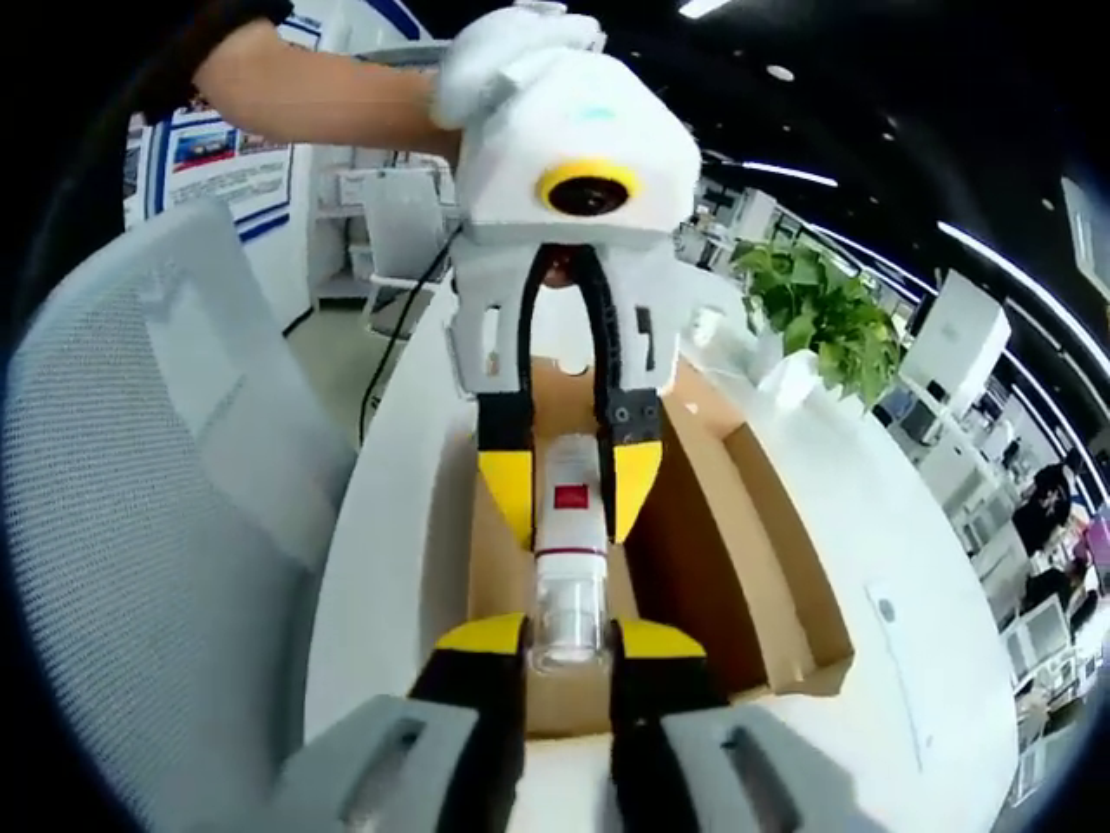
- Could you tell me the width of the white bottle (centimetres)? Leave out the unit.
= 2.7
- Please compare the plant and the cardboard box at (718, 563) and say which is nearer to the camera.
= cardboard box
- How far does the white bottle lie from the point of view of this shot (centimetres)? Leave out the unit.
= 14.1
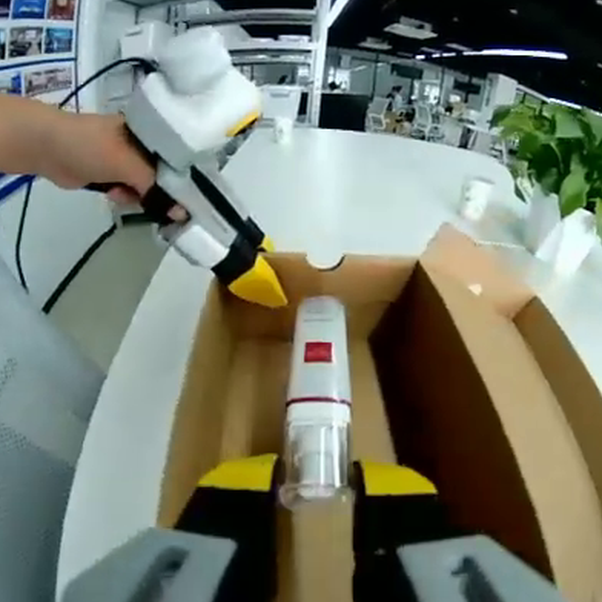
- Please compare the white bottle at (320, 392) and the plant and say which is nearer to the camera.
= white bottle
- How far does the box at (476, 395) lie from the point of view of this shot (centimetres)? Leave out the unit.
= 16.4
